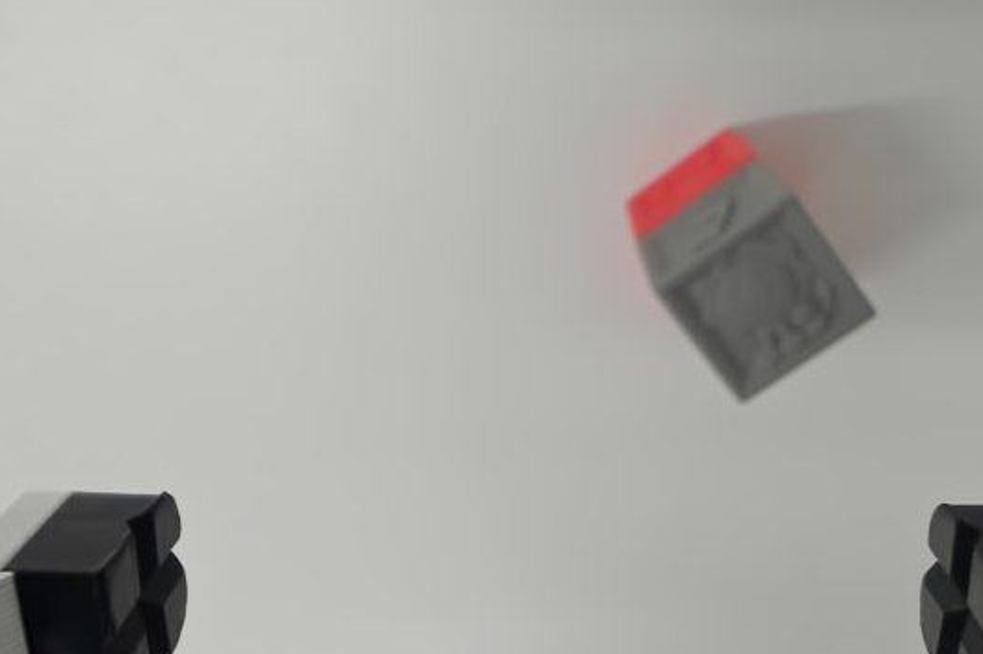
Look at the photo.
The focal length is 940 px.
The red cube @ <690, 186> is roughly 53 mm across.
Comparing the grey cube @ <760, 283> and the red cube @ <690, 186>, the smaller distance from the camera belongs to the grey cube.
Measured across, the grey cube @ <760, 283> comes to 54 mm.
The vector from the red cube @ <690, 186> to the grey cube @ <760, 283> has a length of 69 mm.
